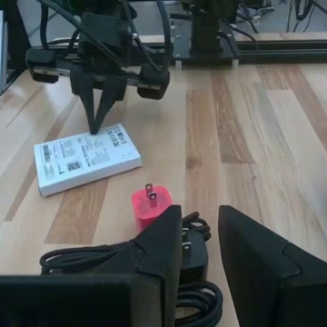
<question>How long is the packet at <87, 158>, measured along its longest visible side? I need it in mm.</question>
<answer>117</answer>
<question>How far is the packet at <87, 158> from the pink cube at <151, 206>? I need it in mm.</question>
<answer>130</answer>
